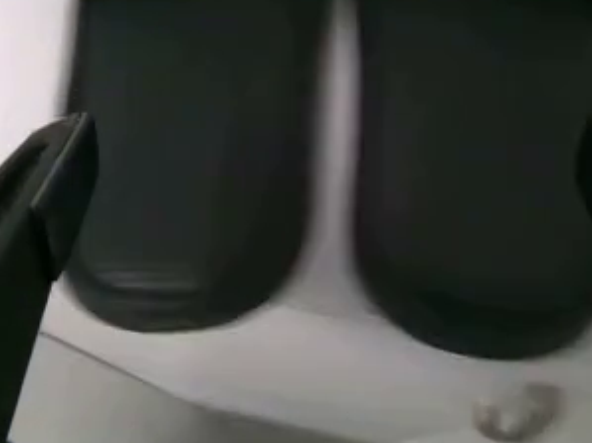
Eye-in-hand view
- which nearer the spot at (460, 238) or the spot at (133, 28): the spot at (460, 238)
- which nearer the spot at (2, 339) or the spot at (561, 198): the spot at (2, 339)
- measured distance the spot at (133, 28) to the black rubber slippers seen at (195, 109): 3.6cm
